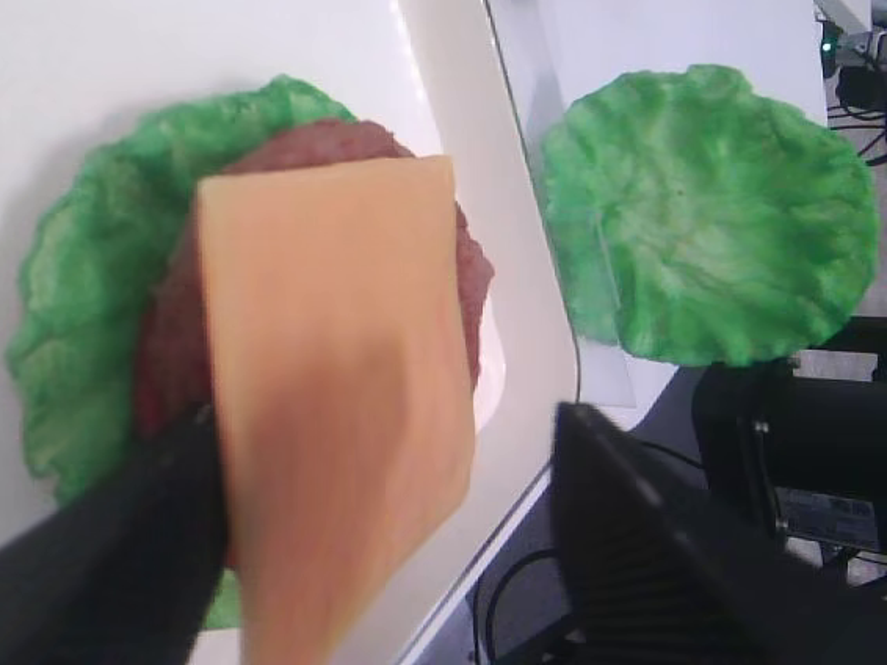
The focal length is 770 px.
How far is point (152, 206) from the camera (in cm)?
14.4
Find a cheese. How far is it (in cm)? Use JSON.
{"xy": [342, 374], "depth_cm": 12.3}
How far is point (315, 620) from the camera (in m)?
0.118
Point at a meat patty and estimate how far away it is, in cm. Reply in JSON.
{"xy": [171, 366], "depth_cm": 13.2}
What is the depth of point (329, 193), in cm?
12.2
